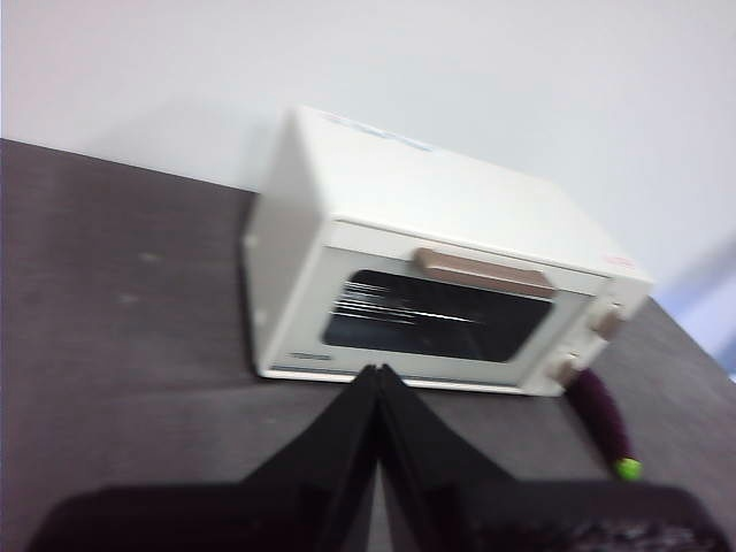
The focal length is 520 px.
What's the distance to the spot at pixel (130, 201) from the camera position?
64.2 cm
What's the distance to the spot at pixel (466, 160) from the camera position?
59.9 cm
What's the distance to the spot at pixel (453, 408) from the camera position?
56.8 cm
